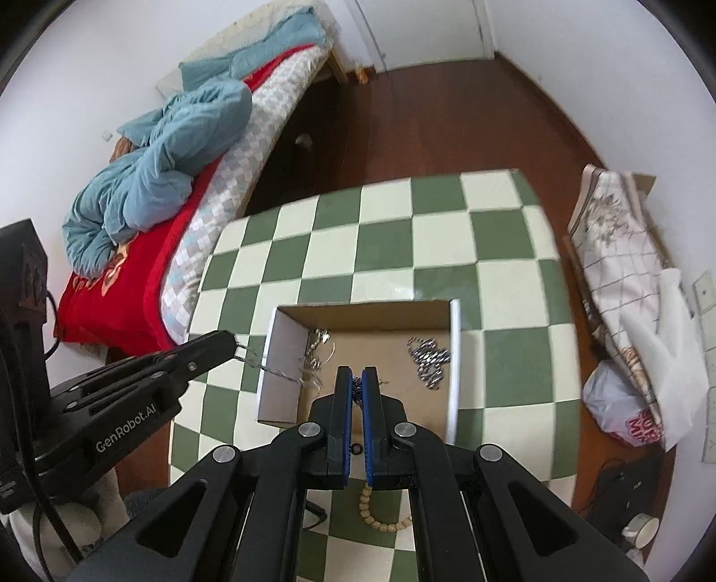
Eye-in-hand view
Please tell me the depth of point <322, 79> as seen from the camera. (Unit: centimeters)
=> 166.9 centimetres
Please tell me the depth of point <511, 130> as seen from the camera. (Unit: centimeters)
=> 91.9 centimetres
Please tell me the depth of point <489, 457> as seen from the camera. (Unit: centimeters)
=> 6.0 centimetres
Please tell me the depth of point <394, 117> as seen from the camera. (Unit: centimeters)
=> 120.4 centimetres
